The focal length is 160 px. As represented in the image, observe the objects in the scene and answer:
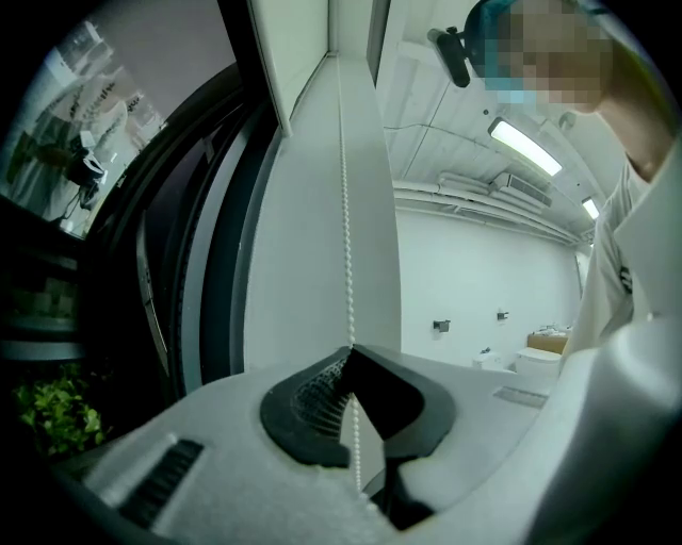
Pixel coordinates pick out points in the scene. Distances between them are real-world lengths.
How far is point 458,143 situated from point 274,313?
2080mm

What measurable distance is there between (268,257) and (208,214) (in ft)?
0.336

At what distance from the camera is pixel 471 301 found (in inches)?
65.80

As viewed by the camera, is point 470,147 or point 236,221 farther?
point 470,147

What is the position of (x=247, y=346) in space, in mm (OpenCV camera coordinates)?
(-141, 111, 203)

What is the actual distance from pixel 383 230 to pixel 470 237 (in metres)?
2.366

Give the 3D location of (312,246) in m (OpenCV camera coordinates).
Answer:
(-0.047, -0.037, 0.237)

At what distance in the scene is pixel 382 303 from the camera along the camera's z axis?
0.222 m

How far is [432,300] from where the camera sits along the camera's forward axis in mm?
1684

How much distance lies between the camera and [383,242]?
9.47 inches

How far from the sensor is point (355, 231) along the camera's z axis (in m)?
0.242

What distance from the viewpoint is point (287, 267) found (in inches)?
9.02

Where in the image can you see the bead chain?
(345,214)

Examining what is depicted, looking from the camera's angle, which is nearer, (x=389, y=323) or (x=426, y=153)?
(x=389, y=323)

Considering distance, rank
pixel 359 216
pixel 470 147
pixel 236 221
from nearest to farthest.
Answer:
pixel 236 221
pixel 359 216
pixel 470 147

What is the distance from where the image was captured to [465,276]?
174.8 centimetres

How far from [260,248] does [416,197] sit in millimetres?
1838

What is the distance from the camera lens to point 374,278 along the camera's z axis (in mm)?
229
